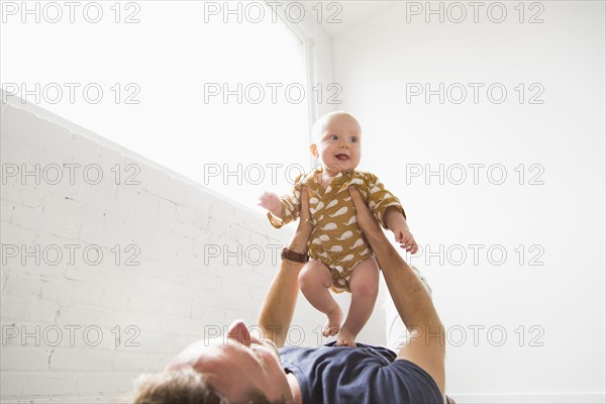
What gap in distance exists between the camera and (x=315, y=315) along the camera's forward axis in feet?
11.9

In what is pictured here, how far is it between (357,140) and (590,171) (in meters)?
2.27

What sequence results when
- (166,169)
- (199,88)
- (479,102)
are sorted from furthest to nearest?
(479,102) > (199,88) > (166,169)

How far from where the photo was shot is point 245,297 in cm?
288

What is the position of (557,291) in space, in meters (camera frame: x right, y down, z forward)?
(1.63, 0.57, 3.23)

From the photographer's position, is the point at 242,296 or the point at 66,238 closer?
the point at 66,238

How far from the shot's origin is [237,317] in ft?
9.14

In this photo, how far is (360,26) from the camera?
4.64m

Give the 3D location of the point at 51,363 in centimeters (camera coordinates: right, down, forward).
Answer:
(-86, 55, 172)

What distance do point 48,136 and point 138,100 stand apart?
0.71m

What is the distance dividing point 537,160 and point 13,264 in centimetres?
320

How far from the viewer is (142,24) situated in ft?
8.69

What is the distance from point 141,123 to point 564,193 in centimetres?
269

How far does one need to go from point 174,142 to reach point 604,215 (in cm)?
268

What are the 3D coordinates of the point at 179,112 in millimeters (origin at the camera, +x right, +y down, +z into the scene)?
(-680, -491, 2771)

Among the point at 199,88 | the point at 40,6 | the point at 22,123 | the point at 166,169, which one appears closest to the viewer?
the point at 22,123

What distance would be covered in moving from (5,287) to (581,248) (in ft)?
10.3

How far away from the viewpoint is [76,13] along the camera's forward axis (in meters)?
2.28

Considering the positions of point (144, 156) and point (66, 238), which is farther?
point (144, 156)

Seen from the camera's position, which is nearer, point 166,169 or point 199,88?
point 166,169

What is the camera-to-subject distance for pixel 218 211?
2781 mm

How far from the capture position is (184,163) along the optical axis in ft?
9.03

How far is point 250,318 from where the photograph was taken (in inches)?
114
